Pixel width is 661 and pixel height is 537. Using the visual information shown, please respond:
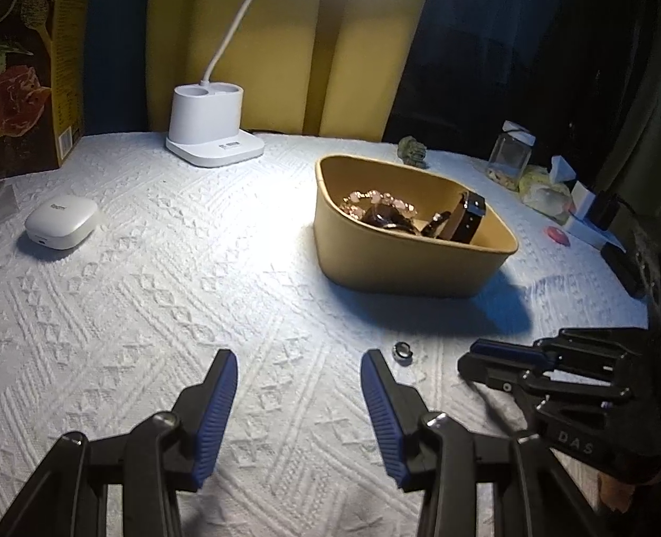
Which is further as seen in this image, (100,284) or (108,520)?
(100,284)

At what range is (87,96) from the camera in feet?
0.98

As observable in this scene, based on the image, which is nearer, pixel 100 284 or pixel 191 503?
pixel 191 503

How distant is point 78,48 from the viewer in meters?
0.23

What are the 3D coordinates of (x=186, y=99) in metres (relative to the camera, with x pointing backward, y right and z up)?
(-0.288, -0.150, 0.184)

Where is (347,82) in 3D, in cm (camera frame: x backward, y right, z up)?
(-41.7, 3.1, 27.0)

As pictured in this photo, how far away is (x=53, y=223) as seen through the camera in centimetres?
16.4

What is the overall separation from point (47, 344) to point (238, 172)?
0.819ft

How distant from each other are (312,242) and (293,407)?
0.460 feet

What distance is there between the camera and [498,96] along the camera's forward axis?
0.61 metres

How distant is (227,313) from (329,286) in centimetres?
7.3

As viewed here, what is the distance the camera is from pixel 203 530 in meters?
0.09

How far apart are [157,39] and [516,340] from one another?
526 mm

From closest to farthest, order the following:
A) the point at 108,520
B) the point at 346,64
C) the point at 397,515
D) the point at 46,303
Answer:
1. the point at 108,520
2. the point at 397,515
3. the point at 46,303
4. the point at 346,64

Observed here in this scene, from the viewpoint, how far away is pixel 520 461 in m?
0.06

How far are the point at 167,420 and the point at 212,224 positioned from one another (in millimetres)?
197

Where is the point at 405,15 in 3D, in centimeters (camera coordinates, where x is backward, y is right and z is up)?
(-33.5, 11.4, 34.4)

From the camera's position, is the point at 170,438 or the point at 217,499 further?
the point at 217,499

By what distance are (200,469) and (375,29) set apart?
1.590ft

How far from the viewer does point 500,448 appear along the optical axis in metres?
0.07

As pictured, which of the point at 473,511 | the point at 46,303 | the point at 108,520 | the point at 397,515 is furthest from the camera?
the point at 46,303

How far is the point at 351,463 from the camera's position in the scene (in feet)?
0.44

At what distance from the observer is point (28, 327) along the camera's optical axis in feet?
0.41
